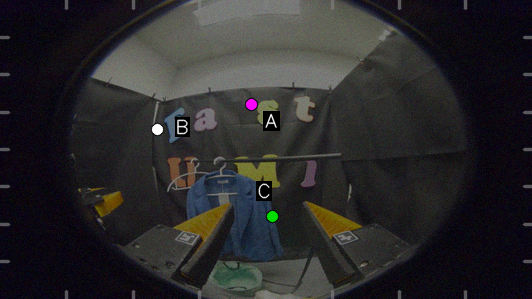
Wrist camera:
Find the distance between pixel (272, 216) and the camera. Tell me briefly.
It's roughly 60.2 cm from the lens.

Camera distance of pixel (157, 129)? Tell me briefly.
Close to 103.3 cm.

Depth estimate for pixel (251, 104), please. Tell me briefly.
That's 117.1 cm.

